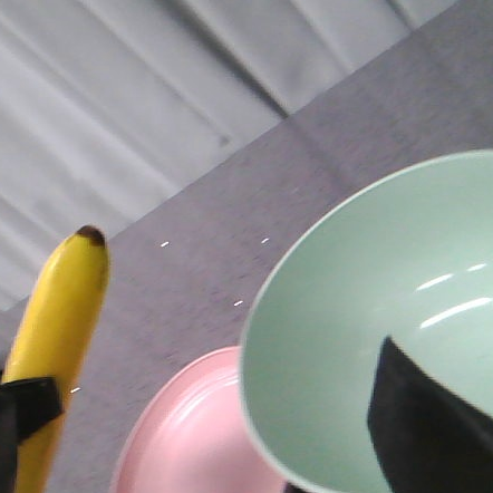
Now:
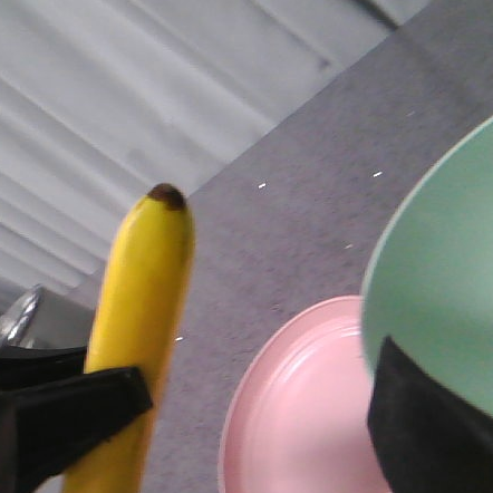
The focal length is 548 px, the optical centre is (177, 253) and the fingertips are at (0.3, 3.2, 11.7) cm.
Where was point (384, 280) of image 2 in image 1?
[262, 320]
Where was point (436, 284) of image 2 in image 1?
[303, 330]
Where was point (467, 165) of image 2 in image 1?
[331, 234]
